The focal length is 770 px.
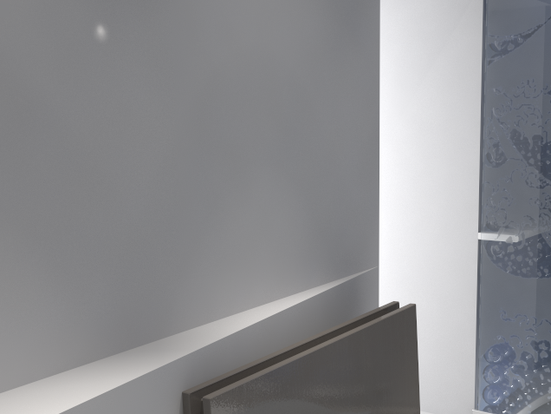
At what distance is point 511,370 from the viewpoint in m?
3.44

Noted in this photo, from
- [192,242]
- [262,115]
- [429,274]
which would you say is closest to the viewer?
[192,242]

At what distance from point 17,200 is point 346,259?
1.30 metres

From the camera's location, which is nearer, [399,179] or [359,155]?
[359,155]

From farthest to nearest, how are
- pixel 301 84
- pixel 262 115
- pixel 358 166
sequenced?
pixel 358 166
pixel 301 84
pixel 262 115

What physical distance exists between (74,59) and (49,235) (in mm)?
361

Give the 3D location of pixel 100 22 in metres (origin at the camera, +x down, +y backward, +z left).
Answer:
(-0.39, -1.62, 0.37)

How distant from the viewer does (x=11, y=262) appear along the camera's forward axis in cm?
147

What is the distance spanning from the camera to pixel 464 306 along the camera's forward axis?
3.57m

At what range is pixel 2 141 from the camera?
1.44 m

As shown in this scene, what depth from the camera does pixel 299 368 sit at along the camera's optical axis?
191cm

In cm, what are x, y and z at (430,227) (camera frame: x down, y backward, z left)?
(10, -363, -73)

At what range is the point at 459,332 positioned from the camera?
3591 mm

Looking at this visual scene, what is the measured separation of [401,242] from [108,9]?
237 centimetres

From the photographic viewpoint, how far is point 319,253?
238 centimetres

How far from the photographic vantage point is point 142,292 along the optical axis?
1759mm

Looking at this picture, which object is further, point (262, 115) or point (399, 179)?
point (399, 179)

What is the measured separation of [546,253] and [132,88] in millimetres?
2229

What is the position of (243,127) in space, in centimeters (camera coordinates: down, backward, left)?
(-21, -204, 9)

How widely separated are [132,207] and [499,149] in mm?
2122

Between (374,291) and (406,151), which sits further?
(406,151)

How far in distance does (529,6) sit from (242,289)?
6.44 ft

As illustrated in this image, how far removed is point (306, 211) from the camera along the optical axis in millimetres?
2310
